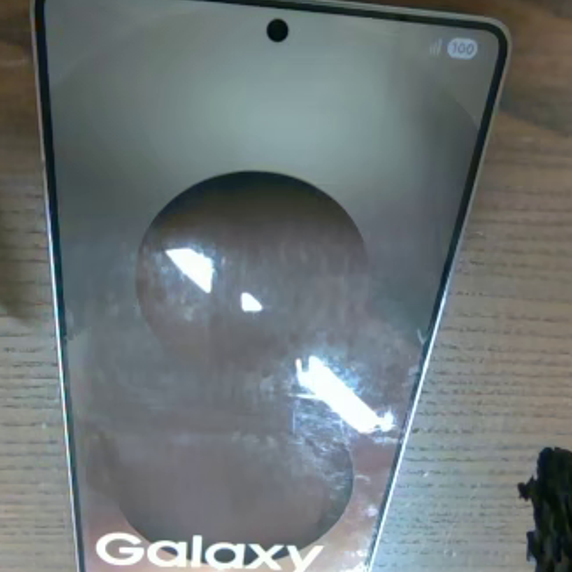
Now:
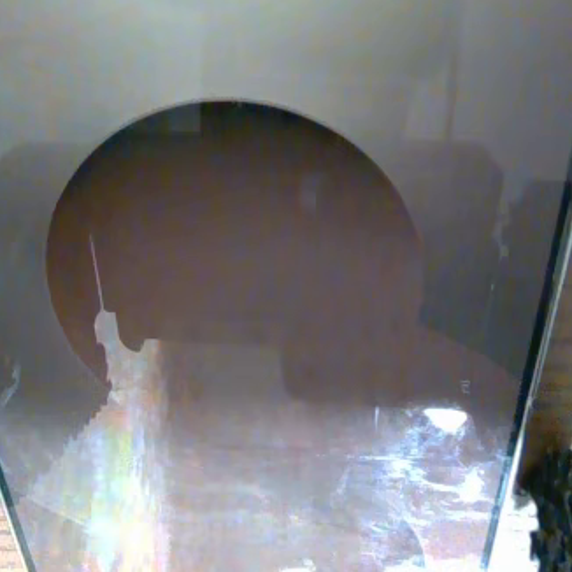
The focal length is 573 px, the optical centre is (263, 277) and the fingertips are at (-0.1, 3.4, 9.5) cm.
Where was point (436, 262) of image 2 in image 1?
[371, 273]
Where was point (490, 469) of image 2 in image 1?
[399, 408]
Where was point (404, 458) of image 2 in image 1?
[347, 399]
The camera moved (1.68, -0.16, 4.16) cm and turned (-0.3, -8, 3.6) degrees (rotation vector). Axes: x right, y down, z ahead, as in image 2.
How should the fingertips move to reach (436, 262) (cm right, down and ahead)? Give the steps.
Same point in image 1: (371, 273)
Lens distortion: small
Corrected for the turn = (371, 273) rotated by (0.3, 8, -3.6) degrees = (456, 260)
Parallax in x = 456 - 436 = 20 px
Pixels from centre = 456 - 263 = 193 px
Depth = (focal length · move right - pixels from centre · move ahead) / parallax = (573 · 1.68 - 193 · 4.16) / 20 = (962.64 - 802.88) / 20 = 159.76 / 20 = 8.0 cm
Right of the camera = (x - centre x) · depth / focal length = (436 - 263) · 8.0 / 573 = 2.4 cm
Down from the camera = (y - centre y) · depth / focal length = (262 - 277) · 8.0 / 573 = -0.2 cm
From the fingertips = (right, down, depth) - fingertips = (2.4, -0.2, 8.0) - (-0.1, 3.4, 9.5) = (2.5, -3.6, -1.5) cm
Between the fingers? no
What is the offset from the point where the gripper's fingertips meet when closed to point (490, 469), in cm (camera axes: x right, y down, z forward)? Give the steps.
Same point in image 1: (399, 408)
Lens distortion: small
Corrected for the turn = (399, 408) rotated by (0.3, 8, -3.6) degrees = (495, 399)
Parallax in y = 399 - 469 = -70 px
Pixels from centre = 399 - 277 = 122 px
Depth = (focal length · move down - pixels from centre · move ahead) / parallax = (573 · (-0.16) - 122 · 4.16) / (-70) = (-91.68 - 507.52) / (-70) = -599.2 / (-70) = 8.6 cm
Right of the camera = (x - centre x) · depth / focal length = (490 - 263) · 8.6 / 573 = 3.4 cm
Down from the camera = (y - centre y) · depth / focal length = (469 - 277) · 8.6 / 573 = 2.9 cm
From the fingertips = (right, down, depth) - fingertips = (3.4, 2.9, 8.6) - (-0.1, 3.4, 9.5) = (3.5, -0.5, -0.9) cm
Between the fingers? maybe
